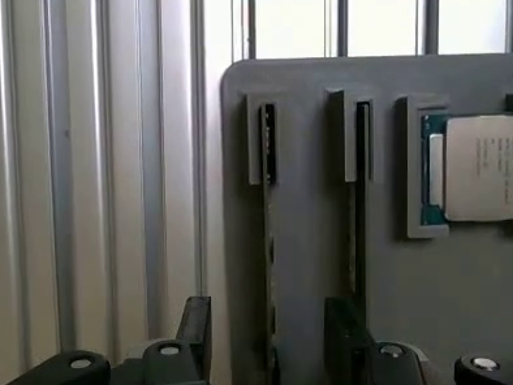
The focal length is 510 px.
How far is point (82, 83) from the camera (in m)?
0.223
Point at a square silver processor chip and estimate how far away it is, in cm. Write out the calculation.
Location: (488, 148)
Edges: (490, 116), (490, 220)
Size in pixels = 220 − 116 = 104 px
Real size ≈ 4.2 cm
Distance from the camera = focal length × real size / size in pixels = 510 × 4.2 / 104 = 20.6 cm
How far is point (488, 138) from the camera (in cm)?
20.3
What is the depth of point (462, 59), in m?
0.216
